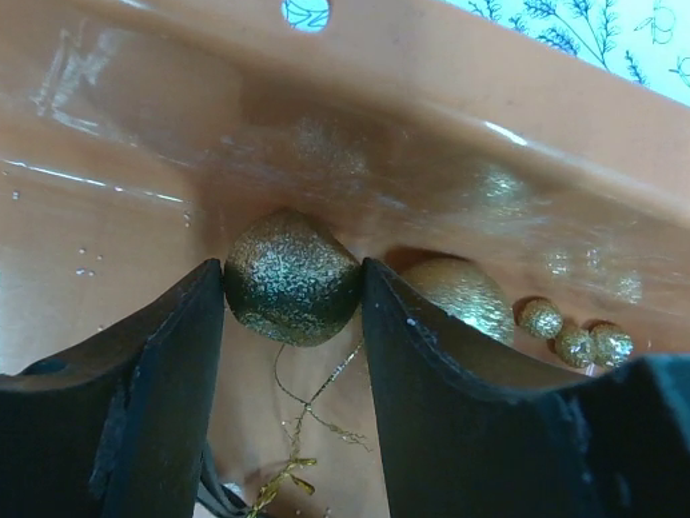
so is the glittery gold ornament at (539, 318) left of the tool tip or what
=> no
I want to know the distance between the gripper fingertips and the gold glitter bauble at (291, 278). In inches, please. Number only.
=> 0.6
